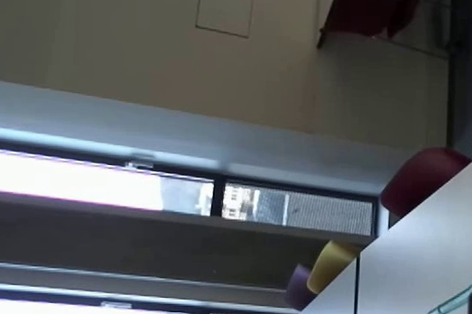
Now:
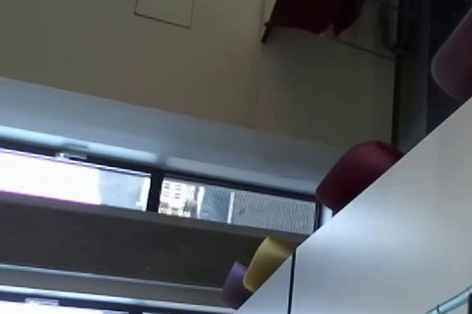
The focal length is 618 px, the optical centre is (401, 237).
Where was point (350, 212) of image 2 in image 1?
[416, 217]
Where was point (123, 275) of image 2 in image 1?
[190, 279]
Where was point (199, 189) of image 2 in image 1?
[255, 191]
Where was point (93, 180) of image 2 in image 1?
[155, 186]
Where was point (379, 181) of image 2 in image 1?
[446, 187]
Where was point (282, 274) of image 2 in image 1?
[347, 277]
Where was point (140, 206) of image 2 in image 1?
[200, 210]
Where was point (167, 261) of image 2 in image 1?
[231, 264]
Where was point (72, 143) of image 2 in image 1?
[140, 152]
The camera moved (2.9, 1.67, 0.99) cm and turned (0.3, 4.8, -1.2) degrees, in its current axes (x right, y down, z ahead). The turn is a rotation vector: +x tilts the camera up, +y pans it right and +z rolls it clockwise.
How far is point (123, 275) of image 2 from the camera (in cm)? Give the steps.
In image 1: (190, 279)
Lens distortion: small
With the camera's turn undone = (190, 279) rotated by (-0.3, -4.8, 1.2) degrees = (129, 279)
Parallax in x = 129 - 123 = 6 px, too small to triangulate
Depth ~ 312.5 cm
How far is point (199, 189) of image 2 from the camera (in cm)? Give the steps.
In image 1: (255, 191)
Lens distortion: small
With the camera's turn undone = (255, 191) rotated by (-0.3, -4.8, 1.2) degrees = (200, 190)
Parallax in x = 200 - 199 = 1 px, too small to triangulate
Depth ~ 374.9 cm
